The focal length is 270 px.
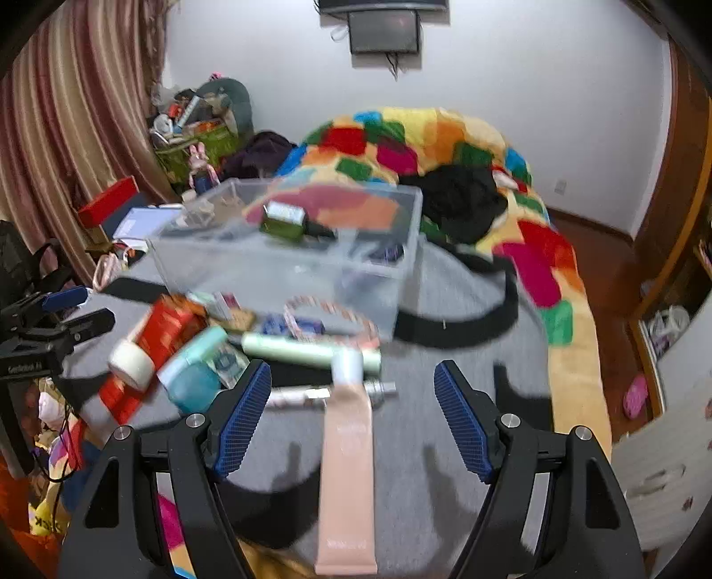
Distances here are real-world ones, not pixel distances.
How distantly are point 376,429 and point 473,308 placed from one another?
149 mm

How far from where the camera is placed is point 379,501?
127 mm

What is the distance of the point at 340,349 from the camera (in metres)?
0.179

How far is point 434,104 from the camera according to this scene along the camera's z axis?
1.320 m

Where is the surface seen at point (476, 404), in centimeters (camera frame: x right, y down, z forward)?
(4.2, 3.6, 7.9)

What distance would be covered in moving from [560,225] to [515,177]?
1.202 metres

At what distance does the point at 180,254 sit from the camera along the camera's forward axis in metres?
0.220

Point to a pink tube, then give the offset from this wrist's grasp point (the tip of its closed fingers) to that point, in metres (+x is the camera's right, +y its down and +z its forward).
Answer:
(349, 471), offset (-0.001, 0.060, -0.001)

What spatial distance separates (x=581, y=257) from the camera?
1234mm

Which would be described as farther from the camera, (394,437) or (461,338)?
(461,338)

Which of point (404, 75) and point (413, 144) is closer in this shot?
point (413, 144)

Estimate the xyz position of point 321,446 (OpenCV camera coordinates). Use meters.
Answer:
(-0.018, 0.095, 0.154)

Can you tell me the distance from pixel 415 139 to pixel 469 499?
921mm

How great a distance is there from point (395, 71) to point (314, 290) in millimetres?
1694

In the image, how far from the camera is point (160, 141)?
1.381 metres

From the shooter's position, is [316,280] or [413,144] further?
[413,144]

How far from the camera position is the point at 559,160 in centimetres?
127.5

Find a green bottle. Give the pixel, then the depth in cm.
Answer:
(285,224), 30.7 cm

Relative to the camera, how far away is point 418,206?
0.823 feet
